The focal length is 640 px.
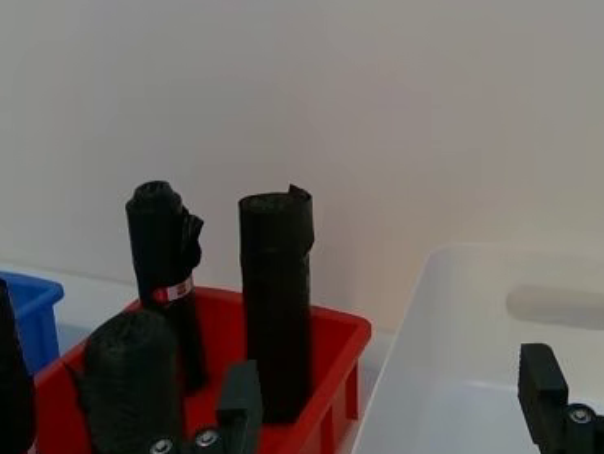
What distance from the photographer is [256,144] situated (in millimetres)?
556

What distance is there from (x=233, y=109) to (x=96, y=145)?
0.506 ft

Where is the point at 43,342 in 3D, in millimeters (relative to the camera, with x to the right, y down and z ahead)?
(-196, 87, 524)

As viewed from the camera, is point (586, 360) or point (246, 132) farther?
point (246, 132)

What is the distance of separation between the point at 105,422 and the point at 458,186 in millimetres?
321

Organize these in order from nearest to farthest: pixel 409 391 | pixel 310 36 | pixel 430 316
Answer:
pixel 409 391, pixel 430 316, pixel 310 36

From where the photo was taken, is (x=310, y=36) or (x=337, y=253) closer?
(x=310, y=36)

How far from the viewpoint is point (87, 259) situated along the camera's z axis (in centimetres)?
68.7

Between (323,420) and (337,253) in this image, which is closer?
(323,420)

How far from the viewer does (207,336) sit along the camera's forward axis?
0.513 meters

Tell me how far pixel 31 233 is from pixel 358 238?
1.184 feet

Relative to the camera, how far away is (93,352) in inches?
10.84

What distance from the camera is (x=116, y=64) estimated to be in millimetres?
580

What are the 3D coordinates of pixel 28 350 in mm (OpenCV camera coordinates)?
(-202, 91, 512)

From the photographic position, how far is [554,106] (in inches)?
17.48

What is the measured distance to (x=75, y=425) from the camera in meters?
0.444

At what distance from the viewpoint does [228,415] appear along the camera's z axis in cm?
15.3

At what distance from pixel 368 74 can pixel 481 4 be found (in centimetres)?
10.2

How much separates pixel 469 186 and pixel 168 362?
0.978 ft

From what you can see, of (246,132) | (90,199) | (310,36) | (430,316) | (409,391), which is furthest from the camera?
(90,199)

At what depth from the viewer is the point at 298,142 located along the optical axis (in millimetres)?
539

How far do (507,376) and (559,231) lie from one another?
0.386ft

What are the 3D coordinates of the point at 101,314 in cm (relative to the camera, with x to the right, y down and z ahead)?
(-18.2, 7.9, 62.4)
